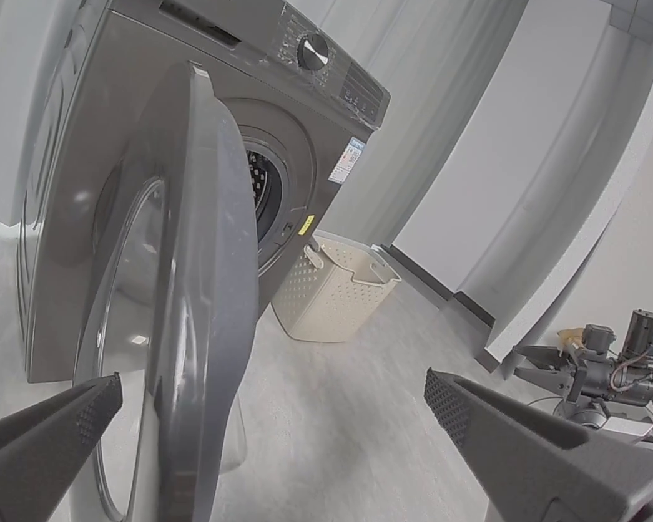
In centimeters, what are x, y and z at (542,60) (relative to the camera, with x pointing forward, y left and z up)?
(223.9, -192.9, 160.9)

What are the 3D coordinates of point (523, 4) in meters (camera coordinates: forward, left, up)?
(2.116, -1.836, 2.106)

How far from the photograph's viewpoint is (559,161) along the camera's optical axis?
7.953 feet

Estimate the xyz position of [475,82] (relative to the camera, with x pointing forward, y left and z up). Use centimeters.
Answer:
(224.3, -122.0, 134.6)

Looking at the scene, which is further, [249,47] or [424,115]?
[424,115]

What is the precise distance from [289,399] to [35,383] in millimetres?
679

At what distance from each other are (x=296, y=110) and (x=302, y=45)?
0.383 feet

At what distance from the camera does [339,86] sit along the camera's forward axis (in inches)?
21.43

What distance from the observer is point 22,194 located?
2.231ft

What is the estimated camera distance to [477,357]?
6.698 feet

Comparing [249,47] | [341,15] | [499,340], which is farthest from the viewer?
[499,340]

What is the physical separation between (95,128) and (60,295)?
0.955ft

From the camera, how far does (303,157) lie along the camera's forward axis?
0.62m

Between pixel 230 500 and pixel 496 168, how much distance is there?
2845 millimetres

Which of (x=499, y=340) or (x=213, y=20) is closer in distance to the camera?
(x=213, y=20)

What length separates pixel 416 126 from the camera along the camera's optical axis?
2.02m

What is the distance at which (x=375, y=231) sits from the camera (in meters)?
2.60

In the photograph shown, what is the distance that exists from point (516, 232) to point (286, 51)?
9.298 feet

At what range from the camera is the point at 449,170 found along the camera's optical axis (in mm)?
2719

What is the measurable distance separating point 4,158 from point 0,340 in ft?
1.67

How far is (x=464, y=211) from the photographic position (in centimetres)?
271.8

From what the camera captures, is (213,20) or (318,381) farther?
(318,381)

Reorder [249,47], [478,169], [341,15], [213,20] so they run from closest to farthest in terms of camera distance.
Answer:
[213,20], [249,47], [341,15], [478,169]
